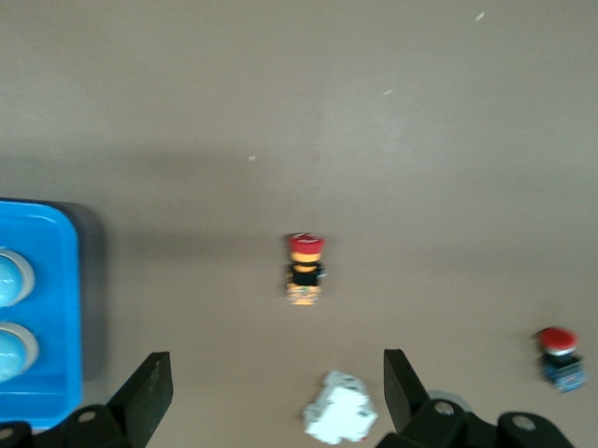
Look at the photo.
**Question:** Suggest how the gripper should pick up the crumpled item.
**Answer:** Pinch it gently from both sides.

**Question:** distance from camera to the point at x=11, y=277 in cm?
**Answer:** 37.9 centimetres

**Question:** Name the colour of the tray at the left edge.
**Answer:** The tray is bright blue.

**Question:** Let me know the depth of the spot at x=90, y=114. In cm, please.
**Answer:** 38.0 centimetres

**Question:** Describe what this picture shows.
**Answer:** Two small red-topped figures and a crumpled whitish item lie on a plain greyish-beige surface, with a blue tray holding two round light-blue objects at the left and dark gripper fingers at the bottom.

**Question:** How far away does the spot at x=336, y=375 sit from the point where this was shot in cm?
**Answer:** 46.0 centimetres

